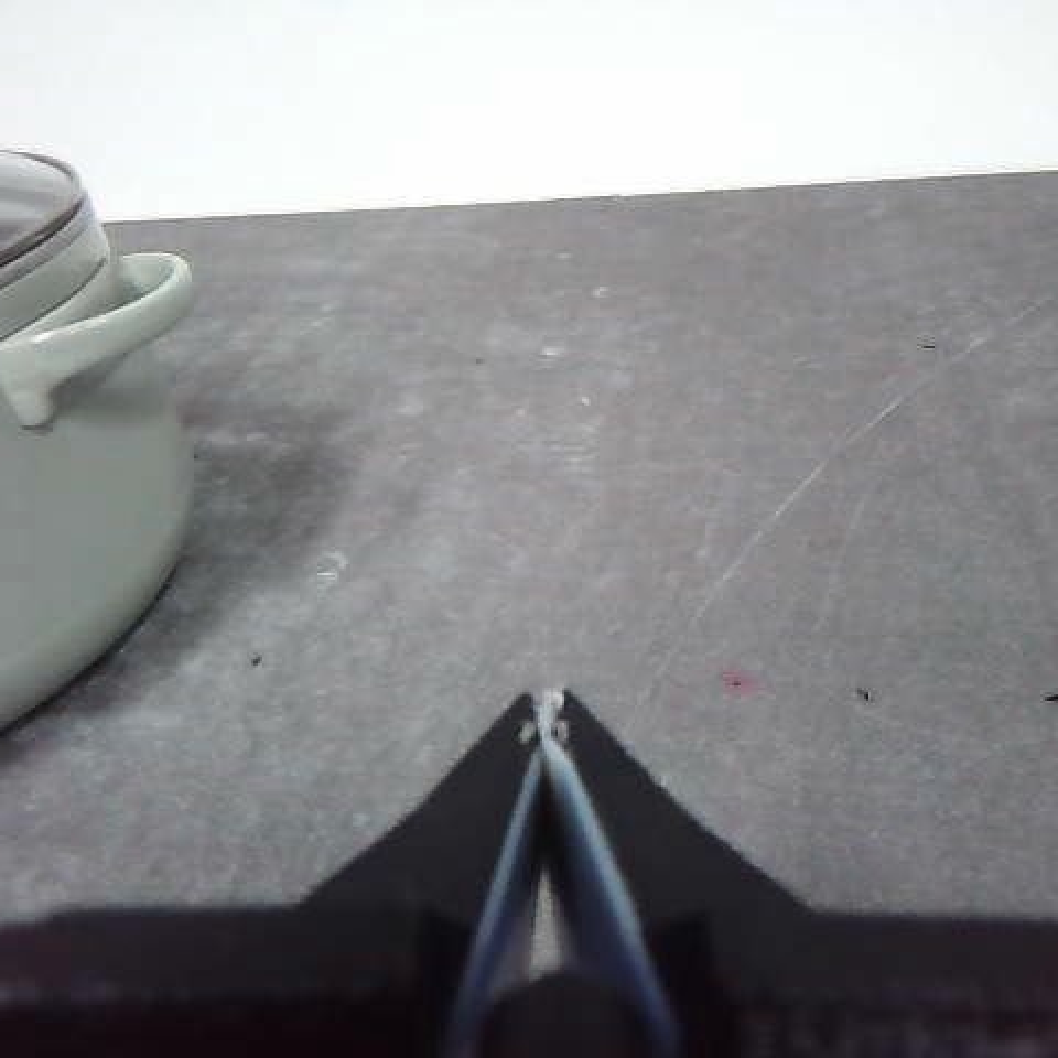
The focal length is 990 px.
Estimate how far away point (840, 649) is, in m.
0.311
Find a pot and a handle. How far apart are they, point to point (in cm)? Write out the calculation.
Pot: pixel (7, 457), depth: about 27.2 cm
Handle: pixel (36, 362), depth: about 26.6 cm
Offset across the image: about 2.7 cm
Depth offset = 27.2 - 26.6 = 0.6 cm
Distance = sqrt(offset across the image^2 + depth offset^2) = sqrt(2.7^2 + 0.6^2) = 2.8 cm
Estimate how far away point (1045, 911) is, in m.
0.231
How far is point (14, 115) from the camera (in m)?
0.783
